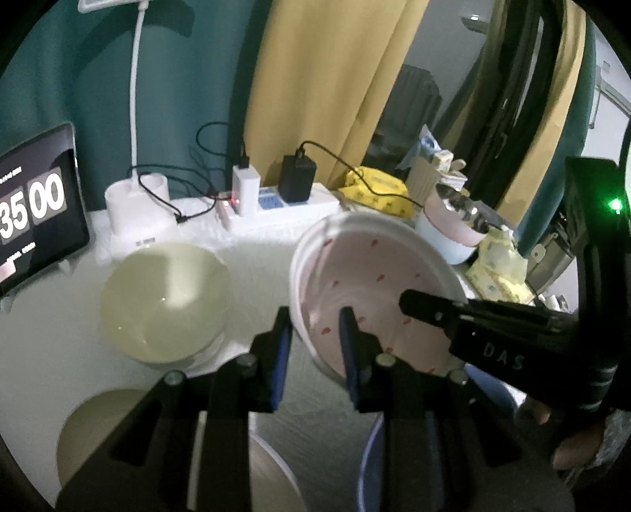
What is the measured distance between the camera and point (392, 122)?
0.708 meters

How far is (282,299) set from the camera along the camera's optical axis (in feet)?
0.868

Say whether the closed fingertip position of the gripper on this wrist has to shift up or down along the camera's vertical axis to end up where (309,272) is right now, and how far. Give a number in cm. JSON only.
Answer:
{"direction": "up", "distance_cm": 2.4}

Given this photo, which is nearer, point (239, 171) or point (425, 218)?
point (239, 171)

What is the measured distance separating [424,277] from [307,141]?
9.13 inches

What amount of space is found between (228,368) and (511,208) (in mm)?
1164

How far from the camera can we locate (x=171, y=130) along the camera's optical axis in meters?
0.254

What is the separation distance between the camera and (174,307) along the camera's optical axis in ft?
0.713

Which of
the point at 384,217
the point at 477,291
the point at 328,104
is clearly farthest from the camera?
the point at 477,291

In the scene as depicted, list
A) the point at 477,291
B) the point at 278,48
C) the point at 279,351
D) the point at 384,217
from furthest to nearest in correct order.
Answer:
1. the point at 477,291
2. the point at 278,48
3. the point at 384,217
4. the point at 279,351

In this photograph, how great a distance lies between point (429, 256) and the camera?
16.0cm

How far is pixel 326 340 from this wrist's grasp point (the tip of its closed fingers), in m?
0.033

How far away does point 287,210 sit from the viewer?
1.153 feet

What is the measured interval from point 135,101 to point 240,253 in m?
0.246

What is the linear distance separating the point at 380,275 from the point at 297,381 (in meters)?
0.122

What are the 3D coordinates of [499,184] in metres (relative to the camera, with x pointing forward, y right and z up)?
(0.815, 0.832, 0.315)

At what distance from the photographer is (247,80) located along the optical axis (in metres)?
0.283

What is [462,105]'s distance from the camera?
0.886m

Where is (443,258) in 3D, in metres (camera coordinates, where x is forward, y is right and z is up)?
(0.154, 0.092, -0.003)

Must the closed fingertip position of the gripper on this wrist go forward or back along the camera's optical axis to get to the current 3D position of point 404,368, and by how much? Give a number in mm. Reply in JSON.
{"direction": "back", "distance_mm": 59}

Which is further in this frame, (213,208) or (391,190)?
(391,190)

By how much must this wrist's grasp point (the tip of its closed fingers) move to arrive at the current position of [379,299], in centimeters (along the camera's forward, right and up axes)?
(4.6, 5.0, 0.0)

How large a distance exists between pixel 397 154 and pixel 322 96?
61.3 cm

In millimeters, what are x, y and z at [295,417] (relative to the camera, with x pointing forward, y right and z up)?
(174, -15, -141)

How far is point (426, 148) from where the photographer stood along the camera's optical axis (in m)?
0.412

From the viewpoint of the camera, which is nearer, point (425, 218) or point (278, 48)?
point (278, 48)

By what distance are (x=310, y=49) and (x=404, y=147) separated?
0.696 metres
